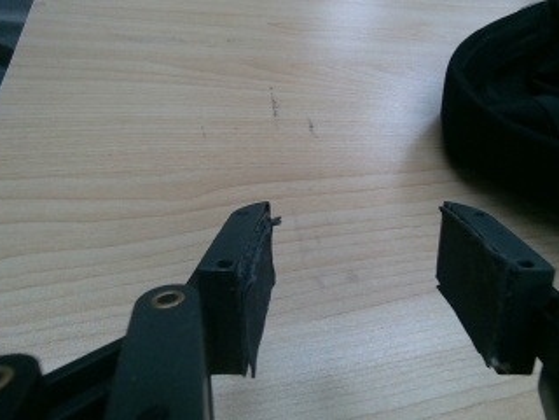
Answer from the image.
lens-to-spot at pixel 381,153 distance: 22.1 centimeters
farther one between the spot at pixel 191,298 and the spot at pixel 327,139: the spot at pixel 327,139
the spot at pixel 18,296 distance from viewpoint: 15.2 centimeters
